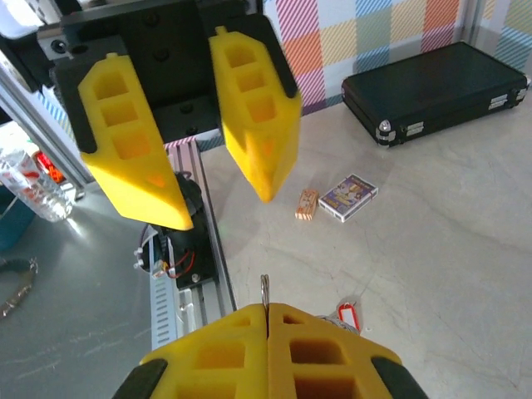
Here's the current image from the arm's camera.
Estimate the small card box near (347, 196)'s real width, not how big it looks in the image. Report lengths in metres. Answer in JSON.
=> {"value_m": 0.060}
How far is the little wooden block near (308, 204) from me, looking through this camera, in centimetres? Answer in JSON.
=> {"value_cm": 58.3}
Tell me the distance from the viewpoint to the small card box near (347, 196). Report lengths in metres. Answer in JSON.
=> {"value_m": 0.569}
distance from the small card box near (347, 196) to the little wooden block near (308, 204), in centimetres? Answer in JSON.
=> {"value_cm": 6.9}
